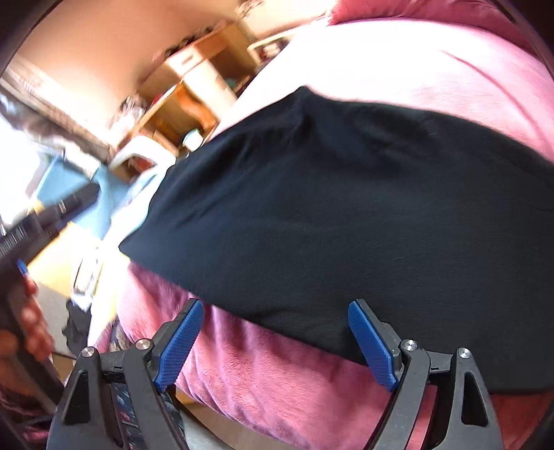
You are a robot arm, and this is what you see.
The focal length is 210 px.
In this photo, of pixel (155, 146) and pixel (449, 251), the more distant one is pixel (155, 146).
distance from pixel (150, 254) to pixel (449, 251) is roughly 290 mm
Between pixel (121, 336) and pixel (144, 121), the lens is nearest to pixel (121, 336).
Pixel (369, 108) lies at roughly 150 mm from the camera.
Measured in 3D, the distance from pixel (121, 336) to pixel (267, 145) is 348 mm.
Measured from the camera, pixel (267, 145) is 197 mm away.
